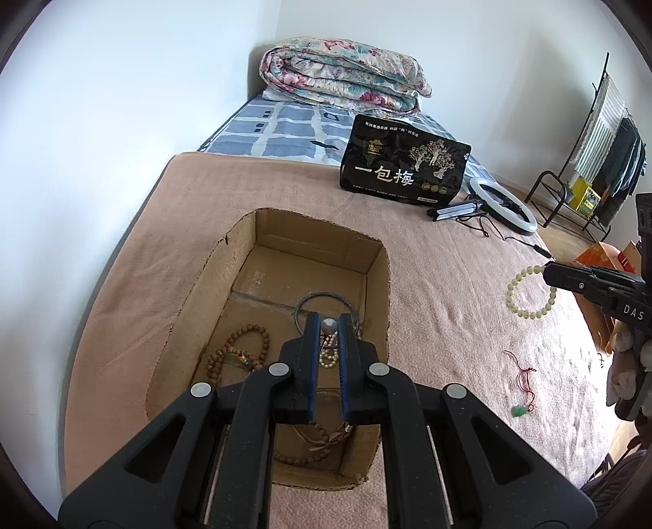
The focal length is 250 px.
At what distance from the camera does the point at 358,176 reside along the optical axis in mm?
439

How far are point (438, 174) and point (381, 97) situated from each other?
717mm

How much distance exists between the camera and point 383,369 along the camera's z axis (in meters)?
0.08

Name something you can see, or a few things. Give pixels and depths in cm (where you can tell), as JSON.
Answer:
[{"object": "pearl necklace", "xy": [329, 350]}, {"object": "green pendant", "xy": [524, 391]}, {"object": "open cardboard box", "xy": [222, 285], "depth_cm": 25.2}, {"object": "thin metal bangle", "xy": [326, 301]}, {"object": "folded floral quilt", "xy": [346, 73], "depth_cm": 83.2}, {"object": "black snack bag", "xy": [404, 163], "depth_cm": 42.0}]

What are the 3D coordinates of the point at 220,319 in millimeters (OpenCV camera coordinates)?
(-114, 67, 247)

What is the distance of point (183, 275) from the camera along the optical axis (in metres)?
0.27

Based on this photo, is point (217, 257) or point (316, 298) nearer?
point (217, 257)

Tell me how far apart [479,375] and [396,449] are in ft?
0.96

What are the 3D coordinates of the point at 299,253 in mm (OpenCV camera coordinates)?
(-35, -4, 322)

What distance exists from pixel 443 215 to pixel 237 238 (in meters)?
0.38

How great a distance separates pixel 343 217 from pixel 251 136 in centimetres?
40.6

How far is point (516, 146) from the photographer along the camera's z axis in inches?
57.03

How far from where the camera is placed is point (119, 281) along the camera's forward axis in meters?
0.24

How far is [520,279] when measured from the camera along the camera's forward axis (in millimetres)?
394

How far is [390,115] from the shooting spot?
3.218ft

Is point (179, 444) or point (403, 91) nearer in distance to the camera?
point (179, 444)

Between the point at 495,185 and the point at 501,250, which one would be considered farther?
the point at 495,185

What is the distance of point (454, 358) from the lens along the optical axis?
0.868ft
